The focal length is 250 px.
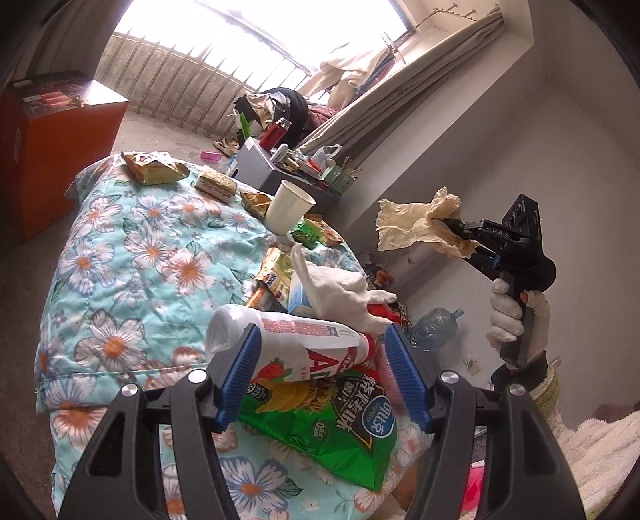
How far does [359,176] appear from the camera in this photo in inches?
57.90

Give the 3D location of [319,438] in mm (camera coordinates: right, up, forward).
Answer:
(0, -167, 203)

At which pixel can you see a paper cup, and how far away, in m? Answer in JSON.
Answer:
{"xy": [288, 206], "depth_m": 0.397}

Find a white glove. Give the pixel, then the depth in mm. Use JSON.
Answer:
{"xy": [344, 292], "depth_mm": 276}

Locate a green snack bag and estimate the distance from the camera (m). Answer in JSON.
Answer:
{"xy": [332, 432], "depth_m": 0.214}

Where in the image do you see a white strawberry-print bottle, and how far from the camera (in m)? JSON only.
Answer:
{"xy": [296, 340], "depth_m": 0.187}

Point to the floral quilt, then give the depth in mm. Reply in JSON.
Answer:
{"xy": [132, 264], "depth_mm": 193}

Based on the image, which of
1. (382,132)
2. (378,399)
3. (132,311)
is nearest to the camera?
(132,311)

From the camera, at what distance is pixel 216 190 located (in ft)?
1.20

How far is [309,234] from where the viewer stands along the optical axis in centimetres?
48.5

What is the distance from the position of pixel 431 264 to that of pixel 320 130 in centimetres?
122.1

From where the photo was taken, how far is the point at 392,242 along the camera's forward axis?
267 mm

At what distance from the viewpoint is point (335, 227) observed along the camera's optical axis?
1.55 meters

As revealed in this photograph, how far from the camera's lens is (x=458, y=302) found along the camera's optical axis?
1.57m

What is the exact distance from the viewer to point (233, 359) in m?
0.09

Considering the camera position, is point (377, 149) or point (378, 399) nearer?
point (378, 399)

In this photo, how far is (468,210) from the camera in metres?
1.55

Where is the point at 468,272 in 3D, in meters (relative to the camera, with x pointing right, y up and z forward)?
(1.063, -0.019, 1.537)

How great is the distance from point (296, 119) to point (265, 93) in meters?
0.34

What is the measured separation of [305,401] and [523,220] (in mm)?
320

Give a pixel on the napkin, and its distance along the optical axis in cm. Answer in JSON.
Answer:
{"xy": [408, 226], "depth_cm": 26.8}

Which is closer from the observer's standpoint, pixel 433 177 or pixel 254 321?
pixel 254 321

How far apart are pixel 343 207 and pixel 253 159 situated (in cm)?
67.2
